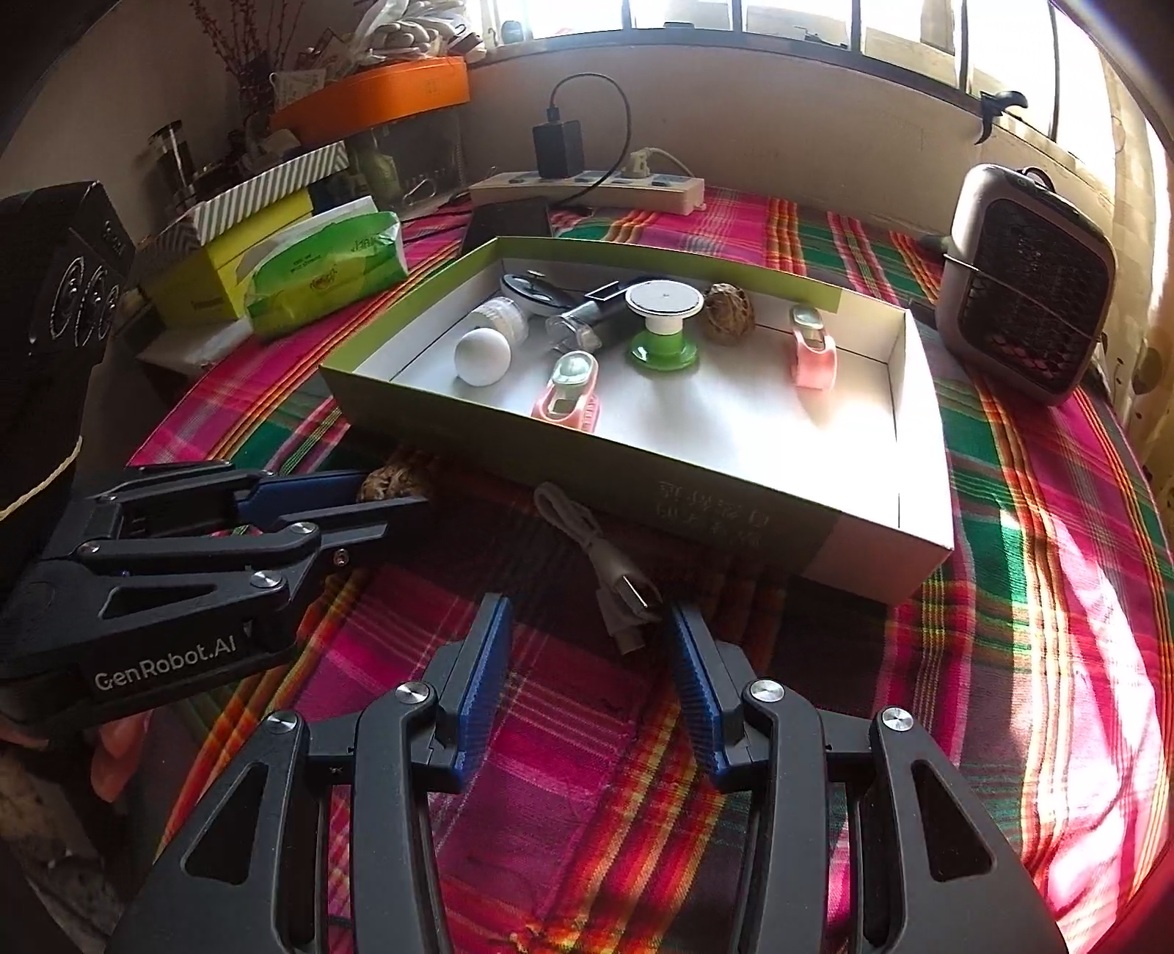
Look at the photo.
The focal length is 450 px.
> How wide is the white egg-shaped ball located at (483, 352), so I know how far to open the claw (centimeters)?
roughly 2.5 centimeters
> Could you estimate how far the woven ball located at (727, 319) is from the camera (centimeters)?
roughly 19.1 centimeters
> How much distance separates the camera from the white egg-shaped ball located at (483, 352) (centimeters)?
roughly 18.6 centimeters
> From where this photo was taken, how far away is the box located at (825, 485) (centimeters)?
roughly 15.2 centimeters
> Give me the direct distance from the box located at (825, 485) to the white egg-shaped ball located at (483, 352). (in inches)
roughly 5.9 inches
